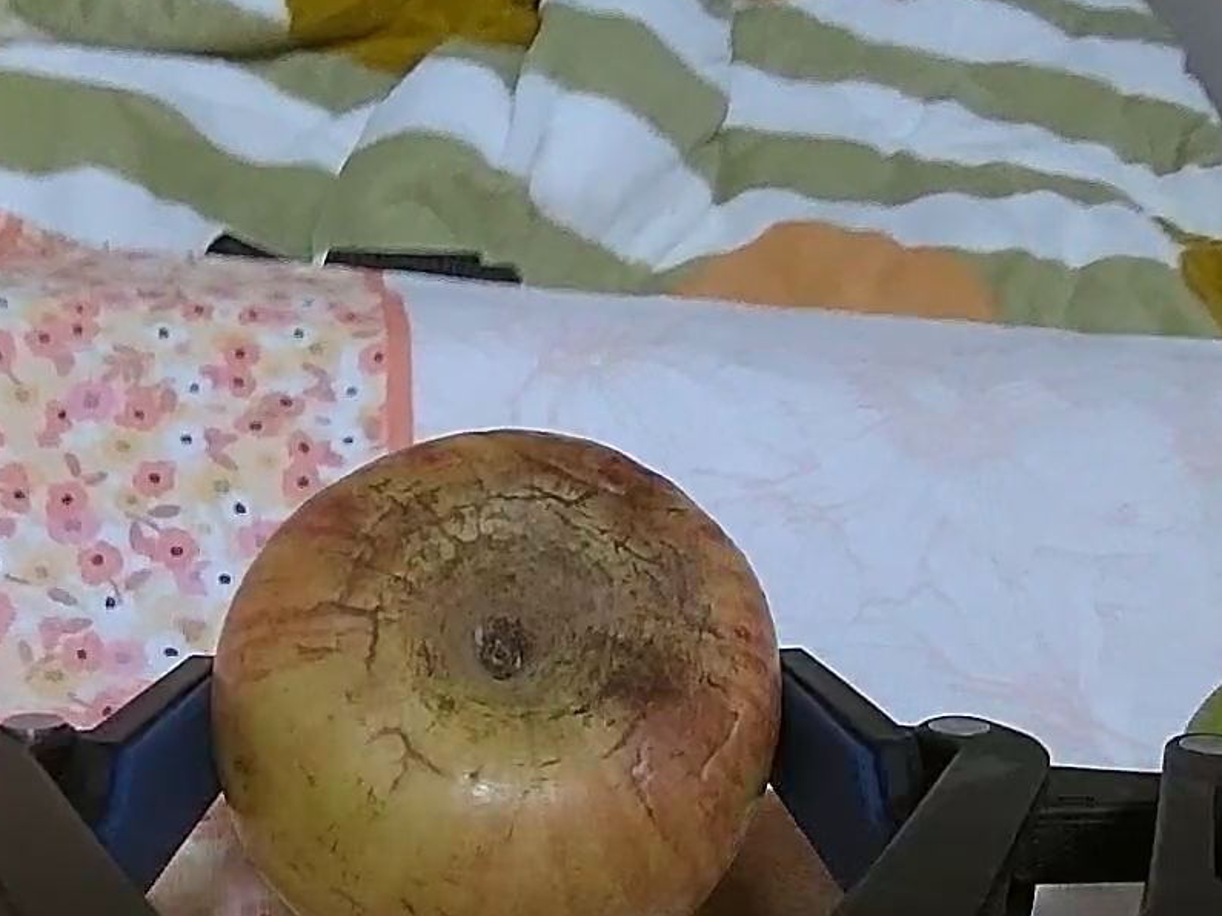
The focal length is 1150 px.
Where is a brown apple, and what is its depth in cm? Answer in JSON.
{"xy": [495, 692], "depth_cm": 11.6}
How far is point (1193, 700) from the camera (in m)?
0.266
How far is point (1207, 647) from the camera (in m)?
0.277
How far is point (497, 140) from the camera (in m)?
0.534
